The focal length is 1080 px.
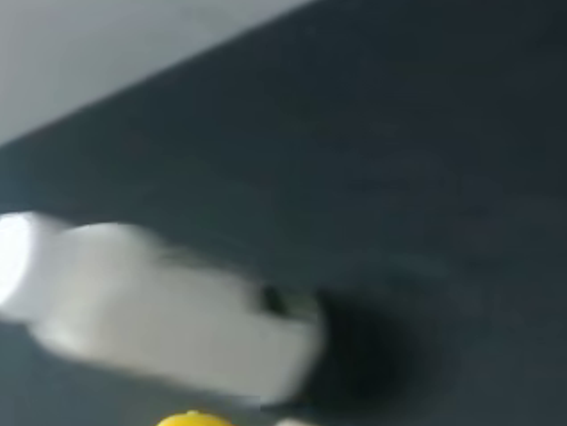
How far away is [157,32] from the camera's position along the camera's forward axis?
2.139ft

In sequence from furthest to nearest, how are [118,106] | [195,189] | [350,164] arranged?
[118,106]
[195,189]
[350,164]

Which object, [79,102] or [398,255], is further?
[79,102]

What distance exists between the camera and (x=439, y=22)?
518 millimetres

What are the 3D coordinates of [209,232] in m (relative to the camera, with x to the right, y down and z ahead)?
(-0.040, 0.011, 0.586)

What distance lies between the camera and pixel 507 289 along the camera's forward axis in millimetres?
432

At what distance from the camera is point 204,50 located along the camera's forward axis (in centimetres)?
66.1

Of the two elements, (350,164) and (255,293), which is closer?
(255,293)

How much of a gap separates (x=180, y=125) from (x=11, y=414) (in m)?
0.210

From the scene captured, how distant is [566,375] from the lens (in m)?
0.400

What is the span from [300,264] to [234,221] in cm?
6.4

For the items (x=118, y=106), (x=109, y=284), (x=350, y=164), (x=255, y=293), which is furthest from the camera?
(x=118, y=106)

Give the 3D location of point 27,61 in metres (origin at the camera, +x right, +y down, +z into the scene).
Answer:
(-0.167, -0.099, 0.705)

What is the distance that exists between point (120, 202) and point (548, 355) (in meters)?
0.328

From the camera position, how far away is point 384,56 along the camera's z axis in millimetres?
537

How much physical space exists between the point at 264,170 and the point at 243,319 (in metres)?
0.138

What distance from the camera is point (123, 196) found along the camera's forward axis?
66.2 centimetres

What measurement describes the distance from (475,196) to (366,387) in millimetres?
93

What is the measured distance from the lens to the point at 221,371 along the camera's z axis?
1.486 ft

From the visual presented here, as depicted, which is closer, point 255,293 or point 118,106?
point 255,293

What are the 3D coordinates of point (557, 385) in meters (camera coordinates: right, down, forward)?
(0.099, 0.063, 0.401)

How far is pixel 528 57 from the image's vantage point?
18.56 inches

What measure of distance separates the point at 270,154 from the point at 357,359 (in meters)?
0.142
